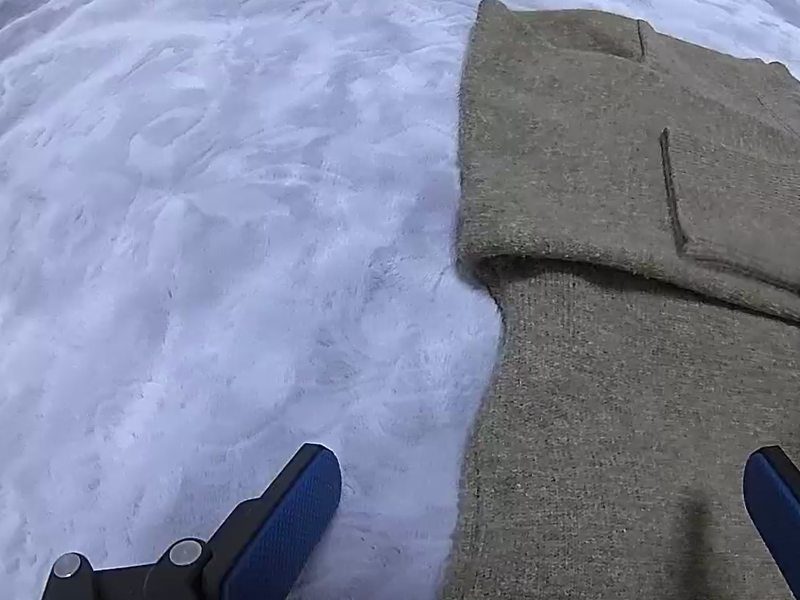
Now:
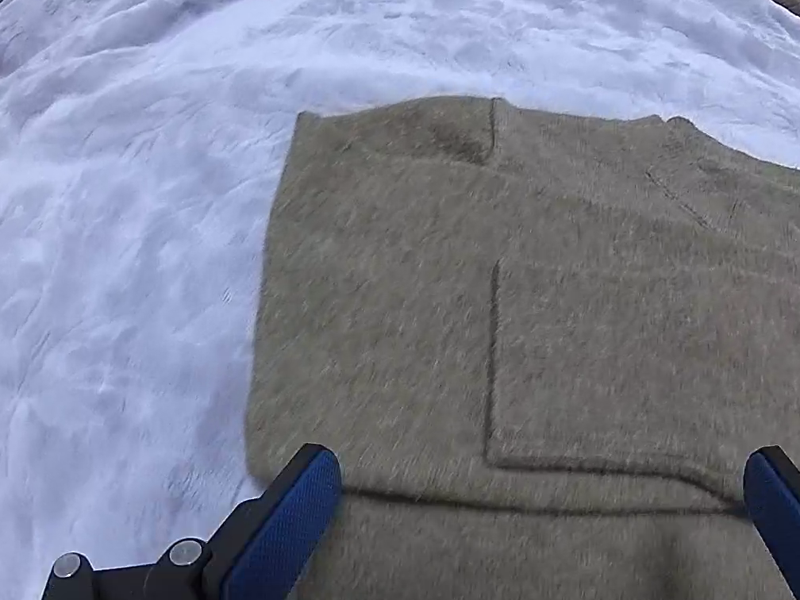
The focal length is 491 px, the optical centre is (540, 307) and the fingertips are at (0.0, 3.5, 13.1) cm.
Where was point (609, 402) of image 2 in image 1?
[764, 235]
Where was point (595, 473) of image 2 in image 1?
[761, 281]
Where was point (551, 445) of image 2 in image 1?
[730, 254]
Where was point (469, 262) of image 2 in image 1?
[640, 127]
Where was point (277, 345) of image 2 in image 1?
[488, 158]
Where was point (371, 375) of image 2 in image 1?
[575, 190]
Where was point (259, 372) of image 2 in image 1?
[475, 174]
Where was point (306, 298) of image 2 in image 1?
[509, 129]
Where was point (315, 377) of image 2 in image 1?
[525, 185]
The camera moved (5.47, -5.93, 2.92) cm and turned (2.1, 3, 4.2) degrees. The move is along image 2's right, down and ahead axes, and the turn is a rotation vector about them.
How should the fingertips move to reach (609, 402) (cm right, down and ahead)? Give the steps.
Match in image 1: (764, 235)
Lens distortion: large, but it mostly cancels out here
Without the rotation = (764, 235) rotated by (-2.1, -3, -4.2) degrees = (728, 240)
Shift in y = 240 - 402 = -162 px
Pixels from centre = 240 - 307 = -67 px
Depth = (focal length * move down - pixels from centre * move ahead) / shift = (491 * (-5.93) - (-67) * 2.92) / (-162) = (-2911.63 - (-195.64)) / (-162) = -2715.99 / (-162) = 16.8 cm
Right of the camera = (x - centre x) * depth / focal length = (609 - 540) * 16.8 / 491 = 2.4 cm
Down from the camera = (y - centre y) * depth / focal length = (402 - 307) * 16.8 / 491 = 3.3 cm
From the fingertips = (right, down, depth) - fingertips = (2.4, 3.3, 16.8) - (0.0, 3.5, 13.1) = (2.4, -0.2, 3.7) cm
Is that point where the fingertips would close? no
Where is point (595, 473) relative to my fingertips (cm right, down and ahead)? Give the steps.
Match in image 1: (761, 281)
Lens distortion: large, but it mostly cancels out here
Without the rotation = (761, 281) rotated by (-2.1, -3, -4.2) degrees = (729, 285)
Shift in y = 285 - 473 = -188 px
Pixels from centre = 285 - 307 = -22 px
Depth = (focal length * move down - pixels from centre * move ahead) / shift = (491 * (-5.93) - (-22) * 2.92) / (-188) = (-2911.63 - (-64.24)) / (-188) = -2847.39 / (-188) = 15.1 cm
Right of the camera: about 1.8 cm
Down from the camera: about 5.4 cm
From the fingertips = (right, down, depth) - fingertips = (1.8, 5.4, 15.1) - (0.0, 3.5, 13.1) = (1.8, 1.9, 2.0) cm
Is that point where the fingertips would close? no
